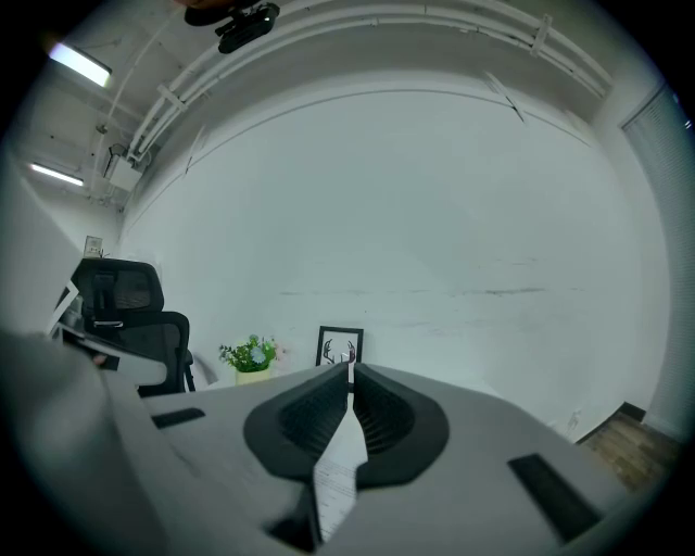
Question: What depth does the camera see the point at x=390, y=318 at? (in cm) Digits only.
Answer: 52.0

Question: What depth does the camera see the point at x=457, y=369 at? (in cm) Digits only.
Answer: 45.5

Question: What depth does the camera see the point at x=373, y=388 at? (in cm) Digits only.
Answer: 8.0

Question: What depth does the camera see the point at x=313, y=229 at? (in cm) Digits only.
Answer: 60.4

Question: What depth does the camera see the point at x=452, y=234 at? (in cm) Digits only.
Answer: 49.6

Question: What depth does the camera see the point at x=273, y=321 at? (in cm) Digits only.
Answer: 60.9

